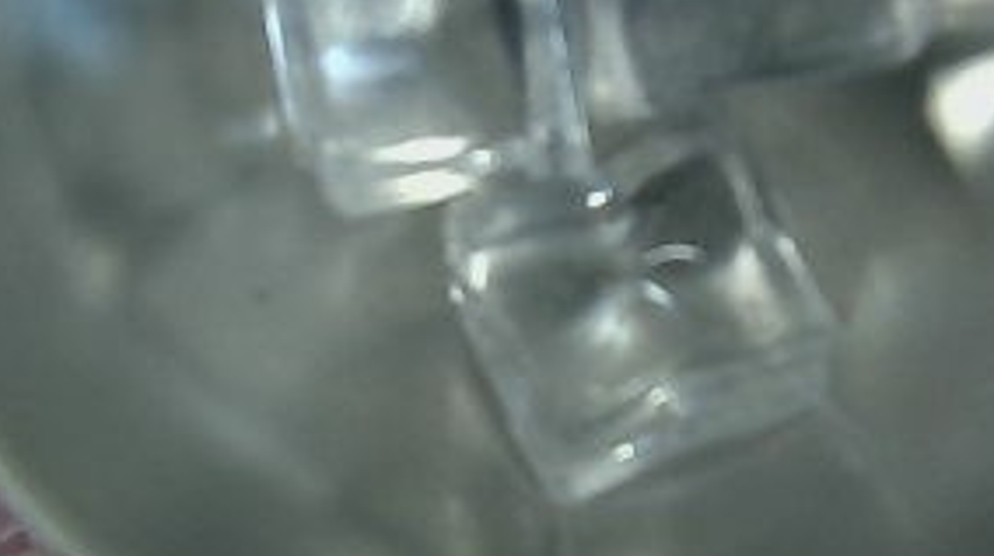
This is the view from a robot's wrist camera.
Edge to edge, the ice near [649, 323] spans 2.0 centimetres.
